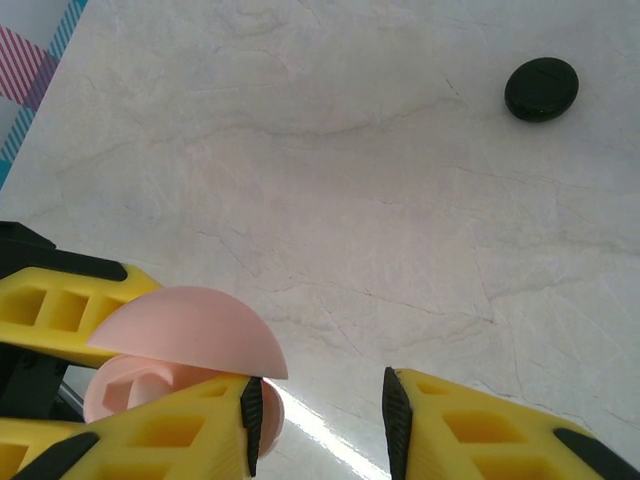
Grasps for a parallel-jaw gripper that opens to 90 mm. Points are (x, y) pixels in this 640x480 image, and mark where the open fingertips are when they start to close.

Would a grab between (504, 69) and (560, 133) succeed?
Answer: Yes

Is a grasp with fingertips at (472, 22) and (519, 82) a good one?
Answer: No

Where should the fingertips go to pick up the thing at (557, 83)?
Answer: [[491, 89], [589, 103]]

